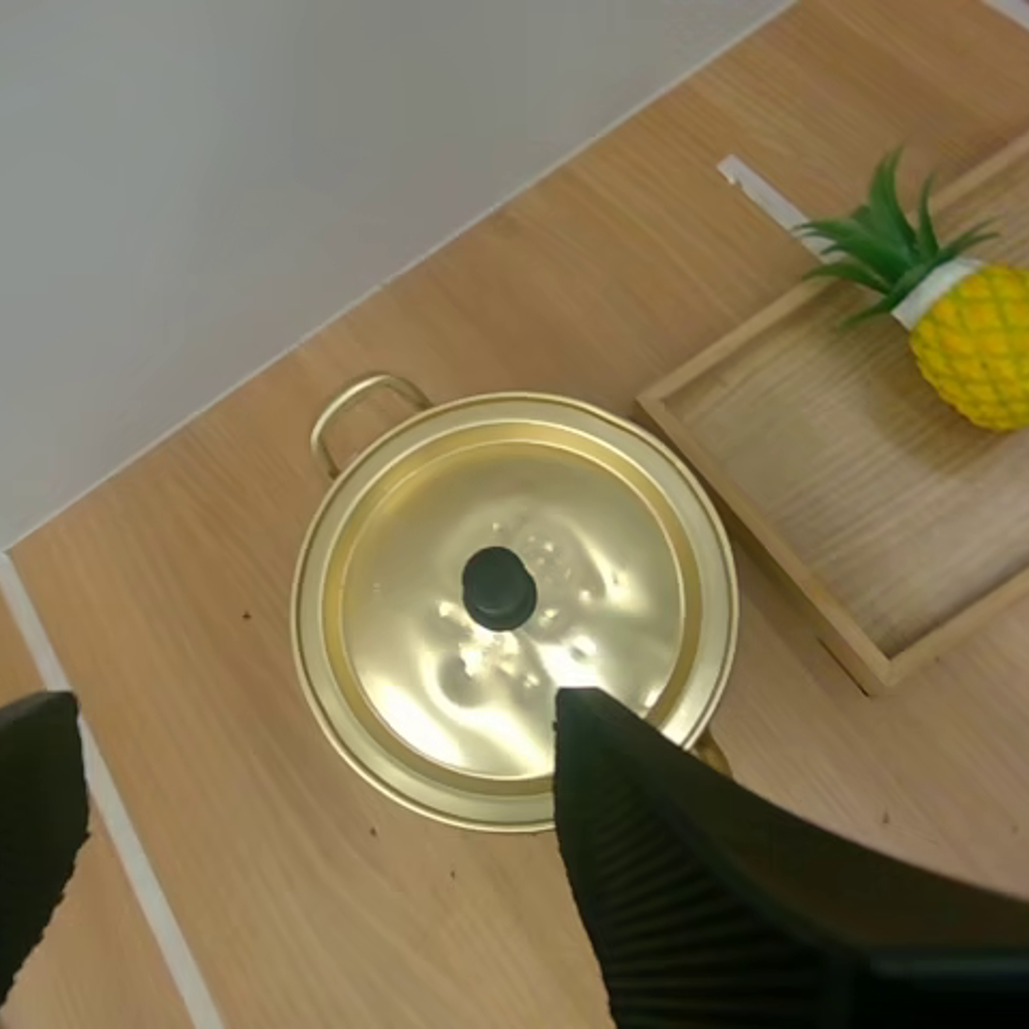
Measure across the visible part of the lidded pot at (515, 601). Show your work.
Real size ≈ 16.8 cm
Opposite edges: (295, 583), (735, 641)
Apparent size = √((735 - 295)² + (641 - 583)²) = 444 px
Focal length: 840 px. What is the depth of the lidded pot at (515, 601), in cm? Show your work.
Depth = focal length × real size / apparent size = 840 × 16.8 / 444 = 31.8 cm
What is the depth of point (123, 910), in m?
0.386
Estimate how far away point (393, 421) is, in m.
0.438
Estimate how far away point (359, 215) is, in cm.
40.7
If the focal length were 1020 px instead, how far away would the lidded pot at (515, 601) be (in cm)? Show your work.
Depth = focal length × real size / apparent size = 1020 × 16.8 / 444 = 38.6 cm
